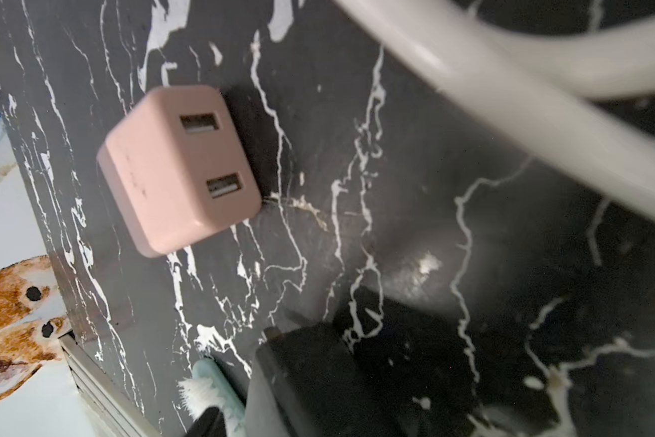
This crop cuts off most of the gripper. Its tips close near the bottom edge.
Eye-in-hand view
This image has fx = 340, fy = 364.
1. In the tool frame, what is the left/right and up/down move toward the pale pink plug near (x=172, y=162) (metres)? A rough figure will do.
Move the gripper 0.04 metres left and 0.06 metres up.
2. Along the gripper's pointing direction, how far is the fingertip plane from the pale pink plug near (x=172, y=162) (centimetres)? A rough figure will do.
3 centimetres along the approach axis.
